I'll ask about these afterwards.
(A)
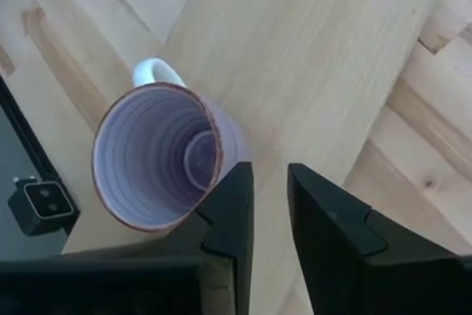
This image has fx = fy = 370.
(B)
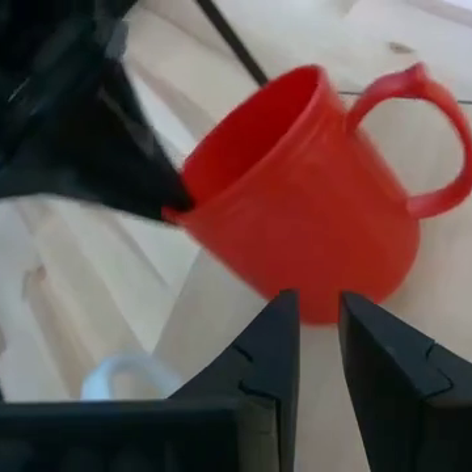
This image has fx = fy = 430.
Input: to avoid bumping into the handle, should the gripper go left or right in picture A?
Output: Right.
